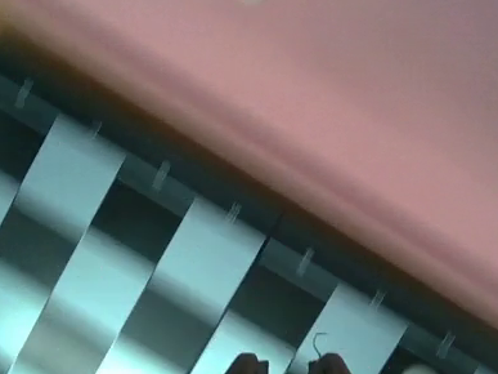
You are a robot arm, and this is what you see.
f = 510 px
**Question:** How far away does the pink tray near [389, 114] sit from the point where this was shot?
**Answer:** 199 mm

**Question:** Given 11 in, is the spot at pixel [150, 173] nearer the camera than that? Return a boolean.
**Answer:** true

